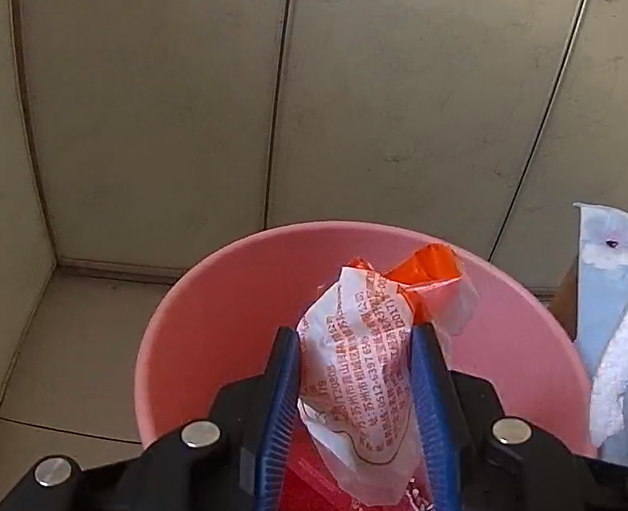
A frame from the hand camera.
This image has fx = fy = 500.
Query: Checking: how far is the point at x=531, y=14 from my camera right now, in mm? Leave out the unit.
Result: 561
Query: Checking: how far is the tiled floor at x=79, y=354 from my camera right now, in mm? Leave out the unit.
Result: 720
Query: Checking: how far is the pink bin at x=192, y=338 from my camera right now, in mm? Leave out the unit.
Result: 254
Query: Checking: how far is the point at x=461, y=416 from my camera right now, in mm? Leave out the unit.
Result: 85
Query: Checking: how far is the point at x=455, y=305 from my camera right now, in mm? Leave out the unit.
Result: 139
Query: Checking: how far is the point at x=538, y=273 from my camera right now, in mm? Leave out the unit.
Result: 888
